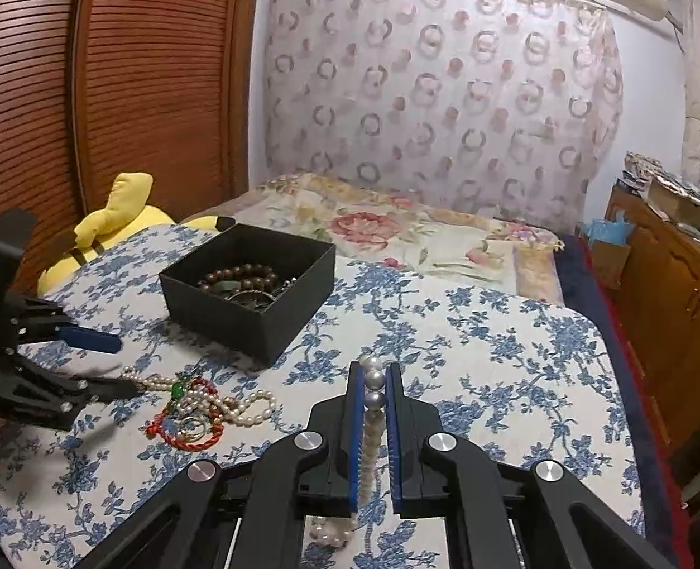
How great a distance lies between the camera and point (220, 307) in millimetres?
267

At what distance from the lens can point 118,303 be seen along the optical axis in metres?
0.338

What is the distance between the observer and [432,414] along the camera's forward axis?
0.306ft

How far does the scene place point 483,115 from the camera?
1782 mm

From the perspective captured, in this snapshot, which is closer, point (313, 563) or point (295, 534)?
point (295, 534)

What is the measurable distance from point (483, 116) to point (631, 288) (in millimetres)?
1297

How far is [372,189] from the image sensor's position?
2.234 m

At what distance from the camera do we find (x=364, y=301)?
0.364 meters

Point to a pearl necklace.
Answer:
(374, 432)

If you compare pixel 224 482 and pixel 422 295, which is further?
pixel 422 295

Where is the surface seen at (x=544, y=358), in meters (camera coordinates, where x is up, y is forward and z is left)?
(-0.073, 0.293, -0.189)

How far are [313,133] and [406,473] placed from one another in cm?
236.6

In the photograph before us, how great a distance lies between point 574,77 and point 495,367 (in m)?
2.094

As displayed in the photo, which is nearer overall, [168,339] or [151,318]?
[168,339]

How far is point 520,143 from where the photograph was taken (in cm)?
177.3

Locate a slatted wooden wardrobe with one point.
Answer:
(70, 80)

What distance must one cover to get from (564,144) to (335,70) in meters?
1.499

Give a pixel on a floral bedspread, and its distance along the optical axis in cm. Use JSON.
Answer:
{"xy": [404, 231], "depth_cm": 124.1}

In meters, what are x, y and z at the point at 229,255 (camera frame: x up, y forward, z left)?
(0.034, 0.380, 0.140)

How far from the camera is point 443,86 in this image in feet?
5.816
